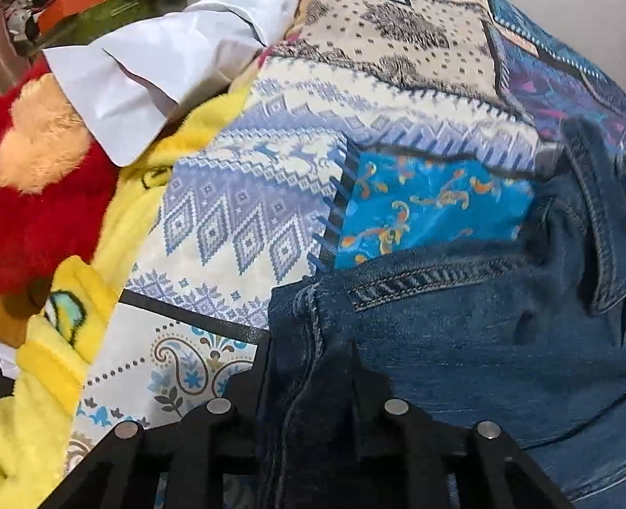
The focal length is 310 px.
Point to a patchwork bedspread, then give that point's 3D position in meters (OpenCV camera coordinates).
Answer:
(254, 209), at (-0.026, -0.020, 0.136)

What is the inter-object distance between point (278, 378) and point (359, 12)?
14.31 inches

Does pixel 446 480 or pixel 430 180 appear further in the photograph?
pixel 430 180

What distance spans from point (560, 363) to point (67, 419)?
19.9 cm

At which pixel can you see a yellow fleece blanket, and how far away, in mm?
(53, 400), 76 mm

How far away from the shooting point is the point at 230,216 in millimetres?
134

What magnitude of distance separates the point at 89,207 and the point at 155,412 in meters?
0.18

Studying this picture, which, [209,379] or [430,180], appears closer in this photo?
[209,379]

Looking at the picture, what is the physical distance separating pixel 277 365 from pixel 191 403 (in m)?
0.04

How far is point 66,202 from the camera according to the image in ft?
0.58

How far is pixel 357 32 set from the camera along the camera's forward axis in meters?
0.26

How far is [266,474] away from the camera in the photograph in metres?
0.07

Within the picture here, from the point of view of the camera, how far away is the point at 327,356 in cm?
8.8

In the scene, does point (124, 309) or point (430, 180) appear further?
point (430, 180)

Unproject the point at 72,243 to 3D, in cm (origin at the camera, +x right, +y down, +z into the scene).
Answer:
(-17.8, -1.1, 17.7)

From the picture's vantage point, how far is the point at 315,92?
201 mm

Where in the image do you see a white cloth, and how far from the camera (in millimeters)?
[144, 74], 222 millimeters

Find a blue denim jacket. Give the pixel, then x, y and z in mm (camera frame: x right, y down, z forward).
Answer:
[530,330], at (96, 32, 108)

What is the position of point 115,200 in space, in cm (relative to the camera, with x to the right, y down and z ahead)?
(-15.5, -4.4, 20.5)

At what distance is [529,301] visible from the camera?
0.369 ft

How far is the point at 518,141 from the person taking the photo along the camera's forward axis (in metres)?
0.17
